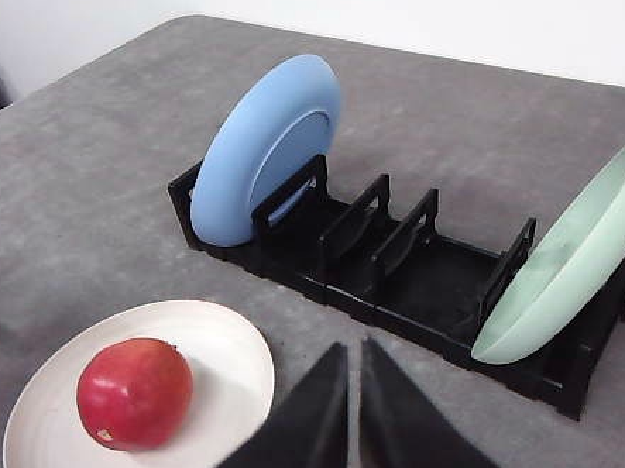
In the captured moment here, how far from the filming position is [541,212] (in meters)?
0.630

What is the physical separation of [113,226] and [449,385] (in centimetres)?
40.8

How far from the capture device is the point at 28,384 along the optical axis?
1.742ft

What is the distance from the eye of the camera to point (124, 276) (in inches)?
25.52

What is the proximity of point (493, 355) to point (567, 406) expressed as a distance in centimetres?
8.9

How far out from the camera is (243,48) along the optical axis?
1.019 meters

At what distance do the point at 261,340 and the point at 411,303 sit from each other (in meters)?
0.133

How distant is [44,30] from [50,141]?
2.253 feet

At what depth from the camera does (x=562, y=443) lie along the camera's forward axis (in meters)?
0.447

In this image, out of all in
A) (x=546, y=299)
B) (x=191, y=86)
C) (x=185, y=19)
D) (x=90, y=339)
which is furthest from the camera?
(x=185, y=19)

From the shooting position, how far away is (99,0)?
4.128 feet

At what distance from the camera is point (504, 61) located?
0.859m

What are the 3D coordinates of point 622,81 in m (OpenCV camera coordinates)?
(0.392, -0.193, 0.781)

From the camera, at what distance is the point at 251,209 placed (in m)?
0.564

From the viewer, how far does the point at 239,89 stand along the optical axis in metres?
0.914

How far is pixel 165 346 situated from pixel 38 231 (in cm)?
31.9

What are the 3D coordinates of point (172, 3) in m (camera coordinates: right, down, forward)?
(-0.250, -0.414, 1.152)

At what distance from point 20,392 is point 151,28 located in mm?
858

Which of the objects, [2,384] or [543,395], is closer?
[543,395]

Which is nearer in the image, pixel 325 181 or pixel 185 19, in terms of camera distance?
pixel 325 181

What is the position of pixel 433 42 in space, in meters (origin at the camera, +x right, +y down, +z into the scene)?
(0.175, -0.276, 0.904)

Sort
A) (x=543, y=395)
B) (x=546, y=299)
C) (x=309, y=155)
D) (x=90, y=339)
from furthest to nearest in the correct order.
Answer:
1. (x=309, y=155)
2. (x=90, y=339)
3. (x=543, y=395)
4. (x=546, y=299)

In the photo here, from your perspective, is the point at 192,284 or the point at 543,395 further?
the point at 192,284
